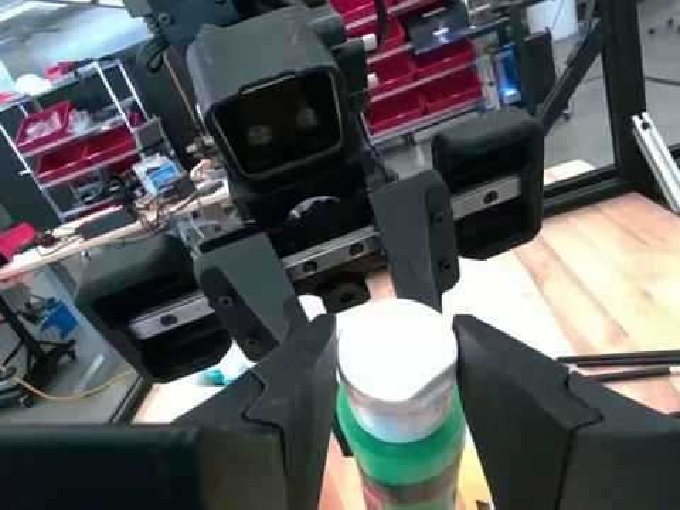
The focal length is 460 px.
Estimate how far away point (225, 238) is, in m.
0.172
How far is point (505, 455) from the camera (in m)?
0.078
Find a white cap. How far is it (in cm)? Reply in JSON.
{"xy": [397, 337], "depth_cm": 10.3}
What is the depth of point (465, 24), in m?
3.777
